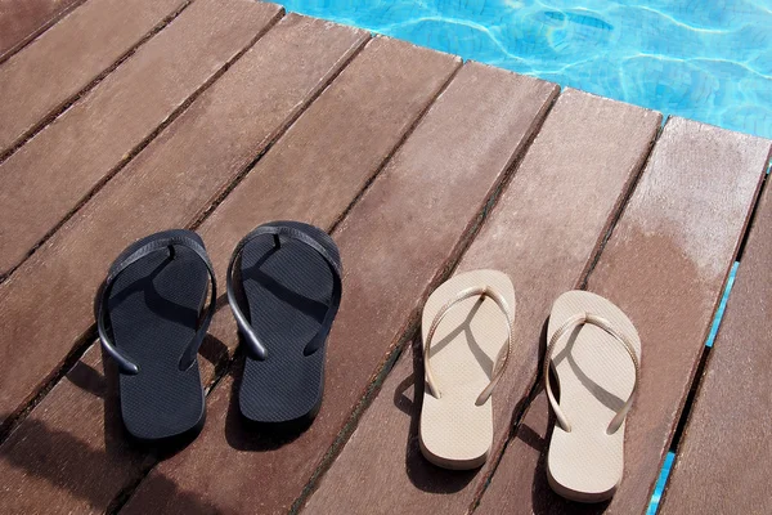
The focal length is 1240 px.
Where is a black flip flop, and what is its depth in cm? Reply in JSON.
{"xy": [158, 332], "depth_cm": 149.1}
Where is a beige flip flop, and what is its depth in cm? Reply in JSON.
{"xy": [589, 394], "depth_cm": 143.8}
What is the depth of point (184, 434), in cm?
139.9
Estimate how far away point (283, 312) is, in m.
1.519
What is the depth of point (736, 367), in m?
1.495
